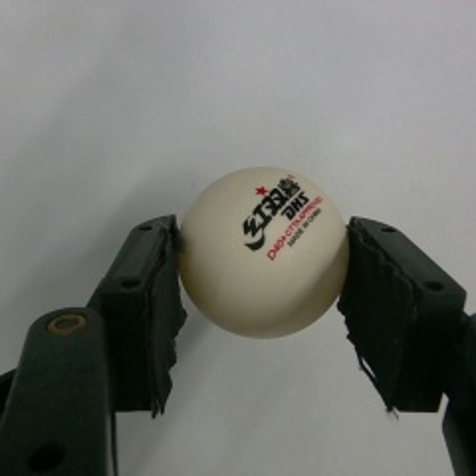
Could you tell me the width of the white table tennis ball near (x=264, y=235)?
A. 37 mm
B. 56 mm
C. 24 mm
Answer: A
